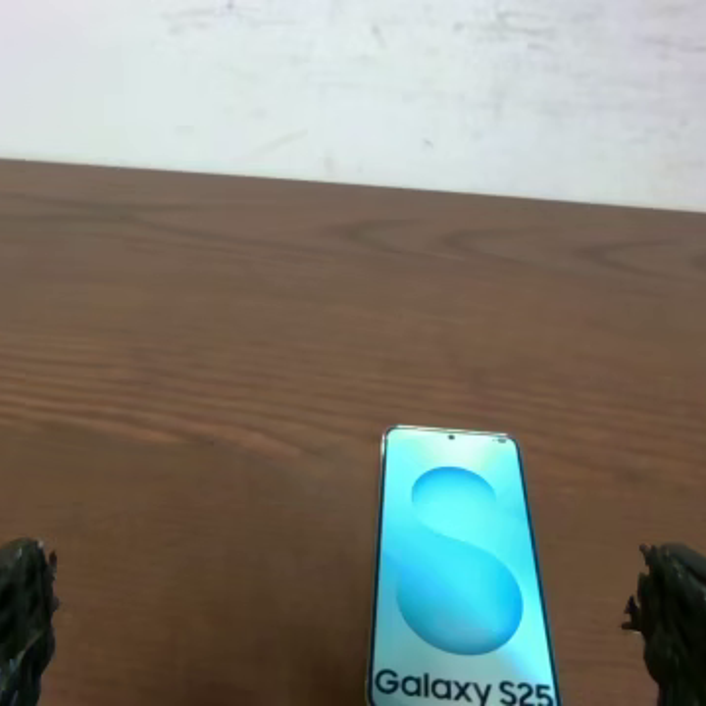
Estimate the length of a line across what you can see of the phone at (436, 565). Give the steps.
Physical size ≈ 6.8 cm
Edges: (377, 565), (536, 565)
Apparent size = 536 - 377 = 159 px
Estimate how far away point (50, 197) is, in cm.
55.7
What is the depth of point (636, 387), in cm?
38.4
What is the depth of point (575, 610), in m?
0.264
